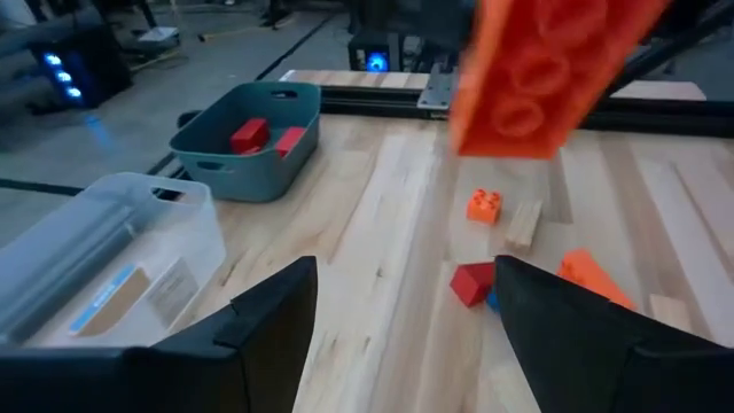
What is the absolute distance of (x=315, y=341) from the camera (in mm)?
321

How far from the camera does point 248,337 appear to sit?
0.062 m

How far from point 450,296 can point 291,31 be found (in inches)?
155.33

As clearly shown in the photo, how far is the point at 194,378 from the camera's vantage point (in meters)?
0.047

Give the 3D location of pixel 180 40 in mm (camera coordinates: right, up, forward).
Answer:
(-1837, 1635, 3560)

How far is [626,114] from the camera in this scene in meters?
0.536

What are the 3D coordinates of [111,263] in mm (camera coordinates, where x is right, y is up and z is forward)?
(-284, -59, 404)

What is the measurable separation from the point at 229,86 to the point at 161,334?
2.846 m

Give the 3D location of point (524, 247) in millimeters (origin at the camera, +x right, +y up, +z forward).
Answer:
(155, -38, 373)

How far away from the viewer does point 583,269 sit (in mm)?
319

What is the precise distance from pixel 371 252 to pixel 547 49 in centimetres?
32.6

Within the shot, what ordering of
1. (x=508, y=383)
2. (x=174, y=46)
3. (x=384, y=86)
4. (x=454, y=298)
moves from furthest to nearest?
(x=174, y=46) > (x=384, y=86) > (x=454, y=298) > (x=508, y=383)

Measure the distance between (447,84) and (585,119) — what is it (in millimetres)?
222

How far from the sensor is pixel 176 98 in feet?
9.100

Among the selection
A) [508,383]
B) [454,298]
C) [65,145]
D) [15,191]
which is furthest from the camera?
[65,145]

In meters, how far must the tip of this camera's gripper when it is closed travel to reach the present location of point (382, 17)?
0.111

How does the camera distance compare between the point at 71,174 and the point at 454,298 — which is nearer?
the point at 454,298

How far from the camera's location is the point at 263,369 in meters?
0.068

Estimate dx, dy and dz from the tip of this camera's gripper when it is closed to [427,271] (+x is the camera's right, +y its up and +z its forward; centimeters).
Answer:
(4.6, -4.2, 25.9)

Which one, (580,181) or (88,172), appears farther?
(88,172)

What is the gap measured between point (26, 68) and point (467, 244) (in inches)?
142.54

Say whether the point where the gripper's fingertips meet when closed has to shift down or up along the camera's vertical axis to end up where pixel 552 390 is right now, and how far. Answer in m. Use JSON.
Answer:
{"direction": "down", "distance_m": 0.020}

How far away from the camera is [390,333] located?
0.321 metres

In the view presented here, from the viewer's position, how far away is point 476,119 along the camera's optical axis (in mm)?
96

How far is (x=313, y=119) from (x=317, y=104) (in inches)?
1.94

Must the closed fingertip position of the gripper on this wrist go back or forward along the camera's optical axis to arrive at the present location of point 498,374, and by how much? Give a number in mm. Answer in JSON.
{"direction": "forward", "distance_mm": 177}

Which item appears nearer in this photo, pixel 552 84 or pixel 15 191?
pixel 552 84
